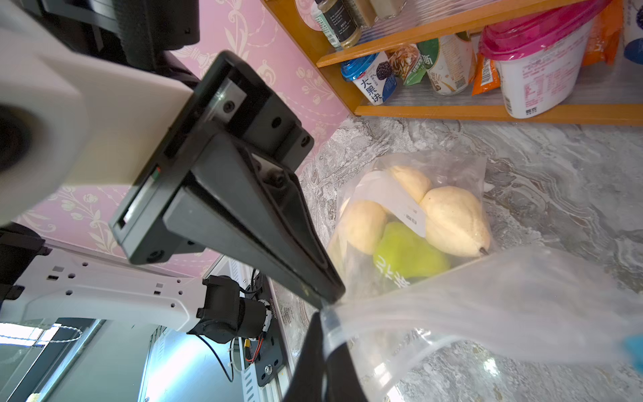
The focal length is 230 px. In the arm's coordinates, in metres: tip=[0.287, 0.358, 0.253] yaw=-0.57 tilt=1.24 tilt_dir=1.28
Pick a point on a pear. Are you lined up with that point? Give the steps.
Pear: at (458, 235)
Spot straight below the gripper: (464, 368)
Offset right in the image: about 0.046 m (measured parallel to the ground, though from here the point appears left of the landing spot)
Offset up in the image: about 0.104 m
Image right, in the arm's axes = (cos(yaw), sin(yaw)) = (cos(-0.57), sin(-0.57)) = (0.842, -0.540)
Image up, in the arm's axes = (-sin(yaw), cos(yaw)) = (0.540, 0.842)
Move = offset right * image right + offset up * image up = 0.046 * (0.842, -0.540) + 0.104 * (0.540, 0.842) = (0.095, 0.063) m
Goal = tip + move = (0.287, 0.358) + (0.095, 0.063) = (0.382, 0.421) m
Distance to move = sqrt(0.095^2 + 0.063^2) = 0.114 m
Lined up (within 0.02 m)? 0.114 >= 0.02, so no
